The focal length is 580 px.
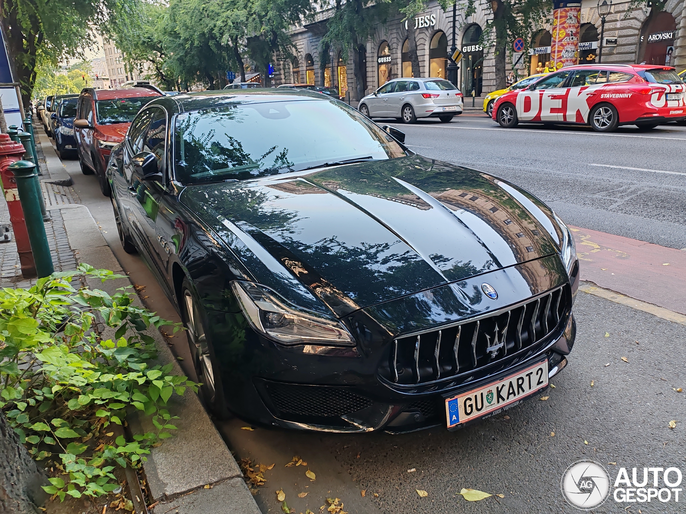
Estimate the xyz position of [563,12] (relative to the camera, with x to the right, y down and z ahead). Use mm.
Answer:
(8943, -9887, 23312)

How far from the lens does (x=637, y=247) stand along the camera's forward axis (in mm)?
5387

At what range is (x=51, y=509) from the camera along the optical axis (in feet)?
7.63

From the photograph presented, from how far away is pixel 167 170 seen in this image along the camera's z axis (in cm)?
361

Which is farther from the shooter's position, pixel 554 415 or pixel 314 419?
pixel 554 415

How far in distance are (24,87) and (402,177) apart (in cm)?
2950

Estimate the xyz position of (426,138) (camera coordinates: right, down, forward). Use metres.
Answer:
(2.23, -3.16, 15.37)

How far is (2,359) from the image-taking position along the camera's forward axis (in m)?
2.62

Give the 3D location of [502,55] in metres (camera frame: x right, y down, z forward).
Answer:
(7.30, -9.24, 26.36)

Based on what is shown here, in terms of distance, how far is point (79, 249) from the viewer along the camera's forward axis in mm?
5883

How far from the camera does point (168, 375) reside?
302 centimetres

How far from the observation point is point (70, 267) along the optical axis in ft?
17.4

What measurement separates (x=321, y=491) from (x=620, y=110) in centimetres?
1369

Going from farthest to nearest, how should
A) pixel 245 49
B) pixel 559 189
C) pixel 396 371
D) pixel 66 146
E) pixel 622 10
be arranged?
1. pixel 245 49
2. pixel 622 10
3. pixel 66 146
4. pixel 559 189
5. pixel 396 371

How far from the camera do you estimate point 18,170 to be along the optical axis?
13.8 feet

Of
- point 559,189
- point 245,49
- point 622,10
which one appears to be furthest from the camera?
point 245,49

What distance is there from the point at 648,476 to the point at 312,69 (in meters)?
50.3

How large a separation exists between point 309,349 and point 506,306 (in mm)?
829

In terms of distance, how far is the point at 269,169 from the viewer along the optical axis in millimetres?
3643

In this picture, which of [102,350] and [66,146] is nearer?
[102,350]

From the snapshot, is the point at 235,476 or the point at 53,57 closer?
the point at 235,476

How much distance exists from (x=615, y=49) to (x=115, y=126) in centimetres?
2464

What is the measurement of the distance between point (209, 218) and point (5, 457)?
137cm
